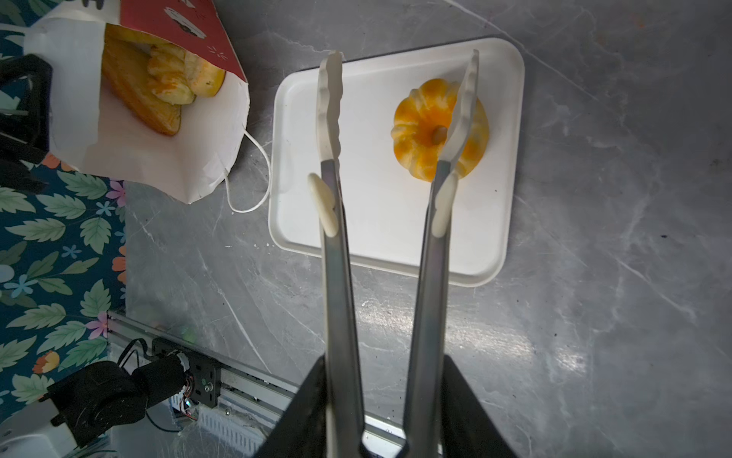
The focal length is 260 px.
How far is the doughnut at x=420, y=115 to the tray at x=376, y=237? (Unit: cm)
13.5
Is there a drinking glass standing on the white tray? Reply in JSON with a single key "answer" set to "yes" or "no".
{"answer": "no"}
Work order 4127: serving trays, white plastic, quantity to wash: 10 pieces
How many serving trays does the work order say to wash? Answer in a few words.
10 pieces
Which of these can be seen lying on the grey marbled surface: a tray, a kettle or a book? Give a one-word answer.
Tray
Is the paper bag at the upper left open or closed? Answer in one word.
Open
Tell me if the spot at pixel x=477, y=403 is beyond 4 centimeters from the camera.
yes
